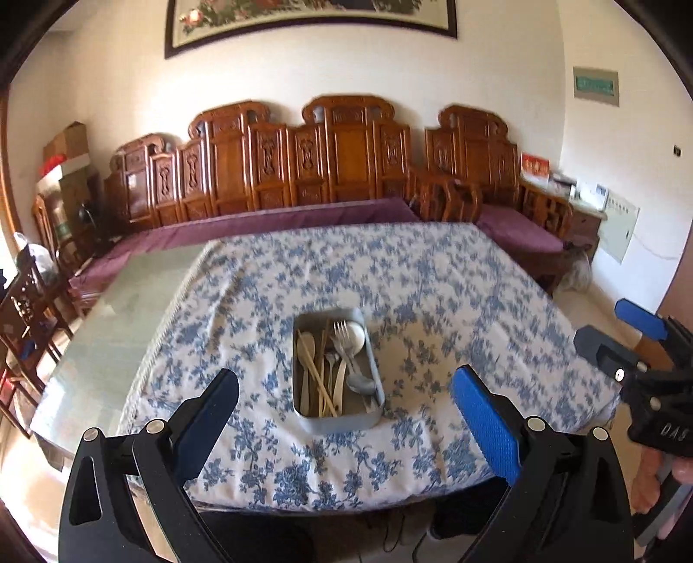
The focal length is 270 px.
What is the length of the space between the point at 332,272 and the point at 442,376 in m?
0.378

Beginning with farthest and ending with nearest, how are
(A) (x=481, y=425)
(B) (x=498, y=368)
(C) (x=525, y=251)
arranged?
1. (C) (x=525, y=251)
2. (B) (x=498, y=368)
3. (A) (x=481, y=425)

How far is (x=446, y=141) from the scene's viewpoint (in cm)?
135.3

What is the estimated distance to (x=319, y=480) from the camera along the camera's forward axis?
285 millimetres

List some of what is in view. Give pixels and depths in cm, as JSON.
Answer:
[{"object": "tablecloth", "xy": [433, 303], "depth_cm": 56.8}, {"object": "fork", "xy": [342, 336], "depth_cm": 46.9}, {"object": "grey metal tray", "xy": [376, 381], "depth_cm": 37.4}]

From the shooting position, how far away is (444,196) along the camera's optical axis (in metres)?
1.090

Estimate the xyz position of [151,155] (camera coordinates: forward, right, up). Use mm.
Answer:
(1199, -1252, 896)

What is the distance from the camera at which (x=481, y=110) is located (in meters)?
1.251

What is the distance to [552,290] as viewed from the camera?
4.074 feet

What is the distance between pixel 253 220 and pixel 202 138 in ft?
2.172

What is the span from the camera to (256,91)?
1145 mm

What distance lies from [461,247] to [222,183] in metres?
1.335

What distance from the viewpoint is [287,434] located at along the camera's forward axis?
340 mm

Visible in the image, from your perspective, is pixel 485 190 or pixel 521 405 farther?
pixel 485 190

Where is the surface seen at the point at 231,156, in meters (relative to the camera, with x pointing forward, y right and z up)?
(1.293, -0.662, 0.804)

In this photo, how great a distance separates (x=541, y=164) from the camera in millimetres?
1366

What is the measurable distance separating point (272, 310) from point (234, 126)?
1292 mm

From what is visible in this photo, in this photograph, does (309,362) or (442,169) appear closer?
(309,362)
